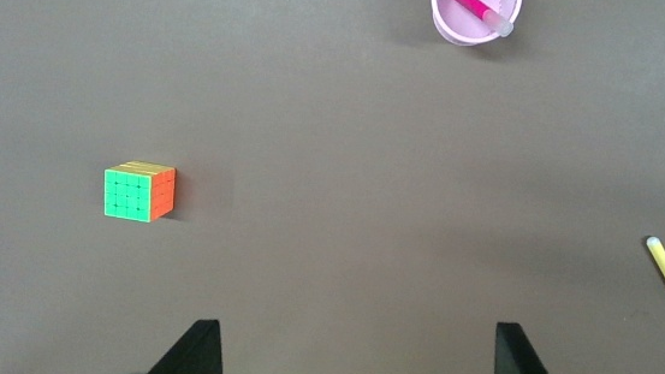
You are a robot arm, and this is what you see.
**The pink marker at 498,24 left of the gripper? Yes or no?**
no

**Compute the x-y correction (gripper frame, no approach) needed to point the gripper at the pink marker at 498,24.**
It's 11.8 centimetres right and 18.3 centimetres up in the gripper's frame.

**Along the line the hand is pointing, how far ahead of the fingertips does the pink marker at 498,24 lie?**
Around 31.0 centimetres to go.

